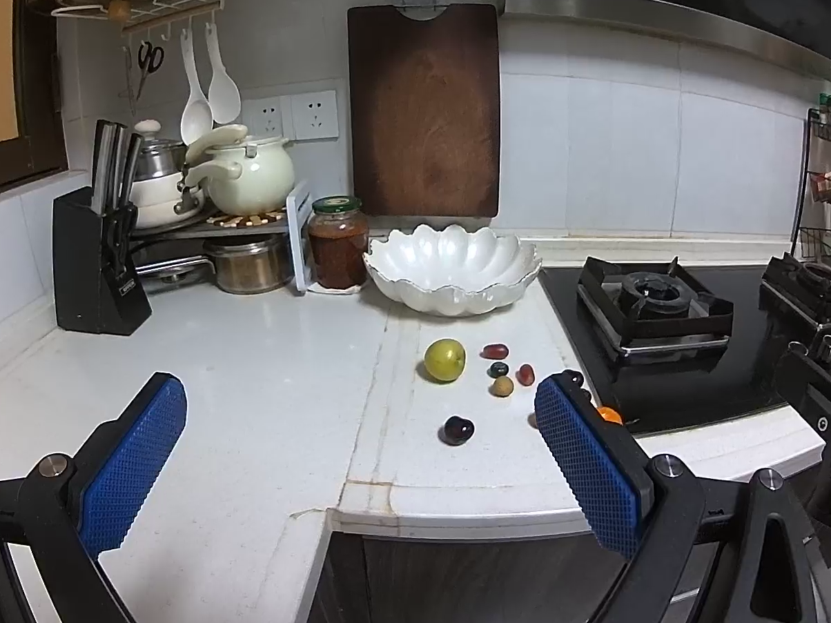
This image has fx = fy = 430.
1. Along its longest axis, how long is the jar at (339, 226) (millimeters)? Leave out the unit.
155
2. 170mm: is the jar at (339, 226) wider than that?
no
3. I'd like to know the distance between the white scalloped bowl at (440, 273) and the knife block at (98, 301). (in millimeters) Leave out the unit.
574
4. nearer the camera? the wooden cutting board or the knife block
knife block
